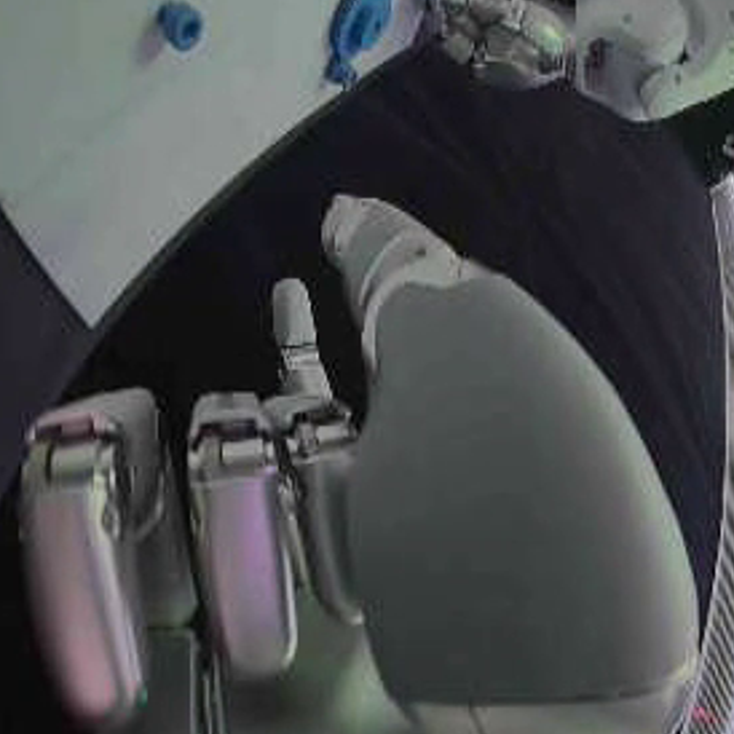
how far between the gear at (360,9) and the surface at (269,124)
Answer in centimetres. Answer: 9.4 cm
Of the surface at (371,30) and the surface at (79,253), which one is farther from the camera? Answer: The surface at (371,30)
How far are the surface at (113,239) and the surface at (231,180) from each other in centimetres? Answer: 10.7 cm
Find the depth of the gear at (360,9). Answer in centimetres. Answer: 20.5 cm
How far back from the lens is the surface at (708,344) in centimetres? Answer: 118.3 cm
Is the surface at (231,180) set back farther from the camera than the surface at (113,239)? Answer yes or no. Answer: Yes
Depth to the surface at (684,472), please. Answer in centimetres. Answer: 93.4 cm
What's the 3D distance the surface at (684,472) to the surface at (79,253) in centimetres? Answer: 151.6 cm
